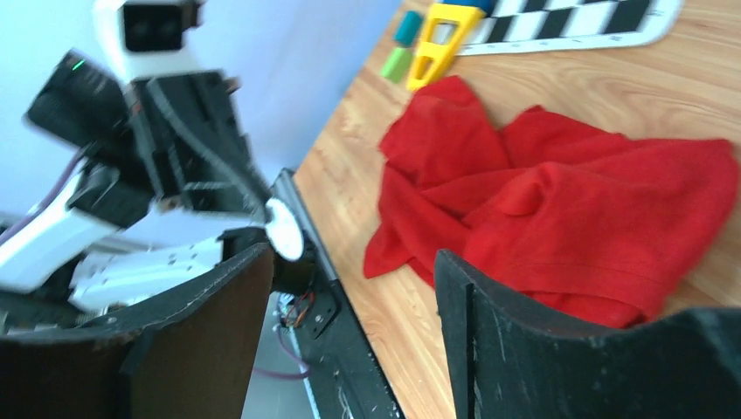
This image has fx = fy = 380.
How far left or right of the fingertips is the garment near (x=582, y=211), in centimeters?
right: 15.1 centimeters
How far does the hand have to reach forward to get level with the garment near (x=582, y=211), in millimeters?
78 millimeters
